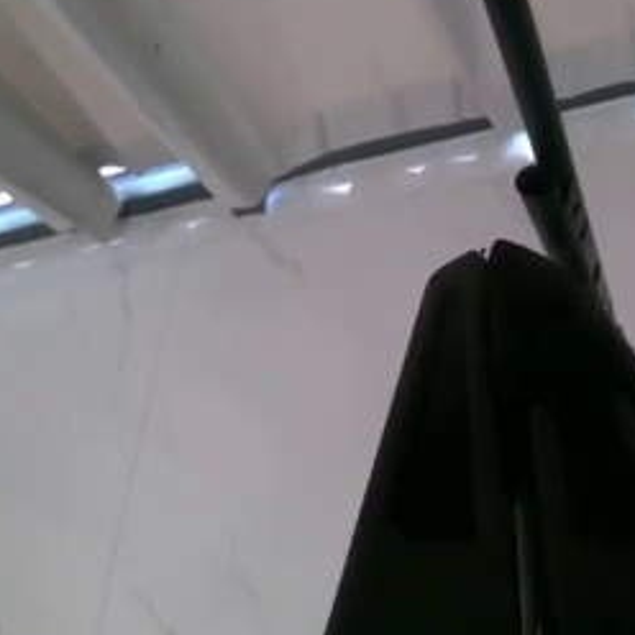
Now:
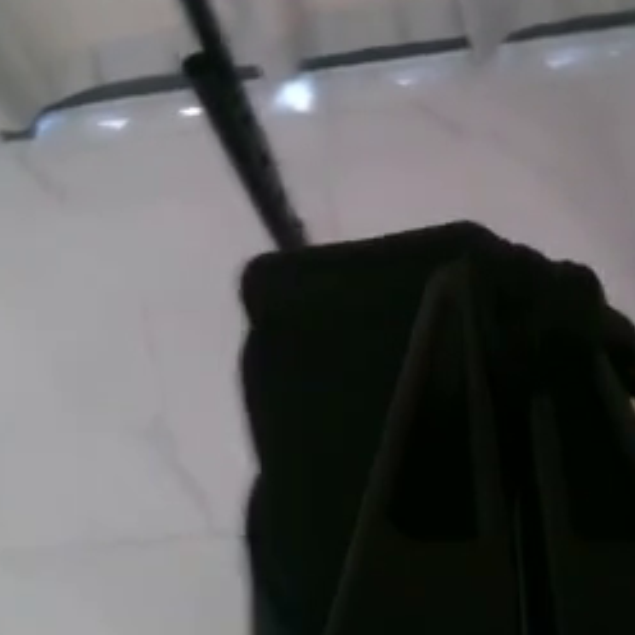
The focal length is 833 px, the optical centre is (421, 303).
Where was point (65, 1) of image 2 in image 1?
[290, 73]
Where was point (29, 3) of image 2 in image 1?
[256, 80]
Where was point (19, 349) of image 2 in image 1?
[269, 434]
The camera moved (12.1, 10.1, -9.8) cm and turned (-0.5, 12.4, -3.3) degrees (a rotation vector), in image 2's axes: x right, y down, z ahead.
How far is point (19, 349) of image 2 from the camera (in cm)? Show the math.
In image 1: (269, 434)
Lens distortion: small
Without the rotation = (269, 434) rotated by (0.5, -12.4, 3.3) degrees = (64, 420)
Disparity in y = 420 - 349 = 71 px
Pixels from centre = 420 - 303 = 117 px
Depth = (focal length * move down - pixels from centre * move ahead) / disparity = (833 * 10.1 - 117 * (-9.8)) / 71 = (8413.3 - (-1146.6)) / 71 = 9559.9 / 71 = 134.6 cm
